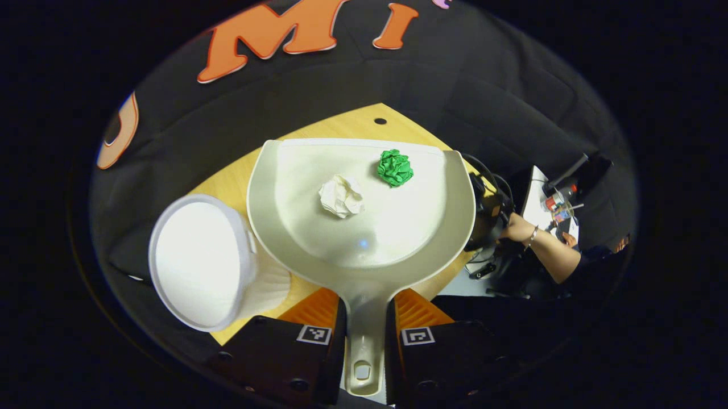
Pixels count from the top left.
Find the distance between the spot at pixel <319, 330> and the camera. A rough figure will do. approx. 0.06 m
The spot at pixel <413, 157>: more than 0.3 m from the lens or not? no
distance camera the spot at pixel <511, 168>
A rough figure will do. approx. 0.56 m
